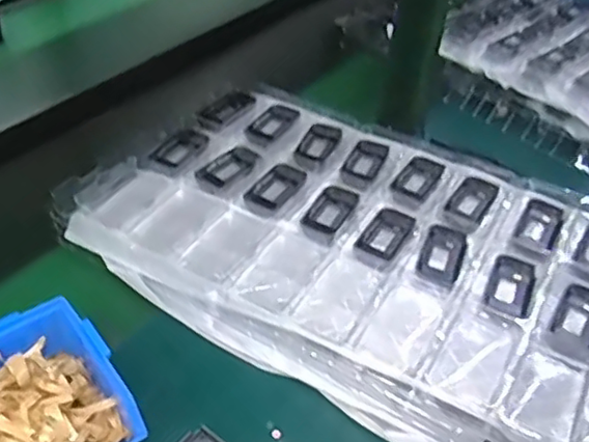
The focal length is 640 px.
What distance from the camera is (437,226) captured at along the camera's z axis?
616 millimetres

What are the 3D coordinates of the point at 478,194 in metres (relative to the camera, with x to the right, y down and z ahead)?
(0.185, -0.027, 0.660)

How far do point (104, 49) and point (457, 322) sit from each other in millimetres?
773

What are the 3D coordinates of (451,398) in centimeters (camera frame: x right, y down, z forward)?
(11.4, 13.0, 47.4)

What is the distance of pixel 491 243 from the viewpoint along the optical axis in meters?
0.60

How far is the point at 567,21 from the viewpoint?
93.8 cm

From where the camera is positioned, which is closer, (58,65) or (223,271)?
(223,271)

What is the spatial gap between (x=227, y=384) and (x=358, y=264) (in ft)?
0.53

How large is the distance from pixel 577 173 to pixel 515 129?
0.305 ft

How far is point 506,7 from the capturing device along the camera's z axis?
97.5 centimetres

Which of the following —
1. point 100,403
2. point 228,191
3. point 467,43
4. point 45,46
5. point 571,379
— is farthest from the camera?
point 45,46

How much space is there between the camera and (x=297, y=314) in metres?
0.53

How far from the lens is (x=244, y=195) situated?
632mm

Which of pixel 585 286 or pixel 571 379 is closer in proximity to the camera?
pixel 571 379

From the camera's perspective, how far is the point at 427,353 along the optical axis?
51.0 cm

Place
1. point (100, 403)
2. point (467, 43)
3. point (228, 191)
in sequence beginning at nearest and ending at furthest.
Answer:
point (100, 403), point (228, 191), point (467, 43)

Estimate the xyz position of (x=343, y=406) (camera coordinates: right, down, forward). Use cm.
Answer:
(3.8, 14.7, 50.8)

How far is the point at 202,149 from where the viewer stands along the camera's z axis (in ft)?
2.26

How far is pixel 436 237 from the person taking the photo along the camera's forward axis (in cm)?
61.1

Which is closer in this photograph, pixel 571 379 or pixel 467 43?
pixel 571 379

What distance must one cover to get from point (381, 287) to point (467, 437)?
5.67 inches

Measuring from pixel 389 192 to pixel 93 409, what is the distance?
353mm

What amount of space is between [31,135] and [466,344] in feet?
1.87
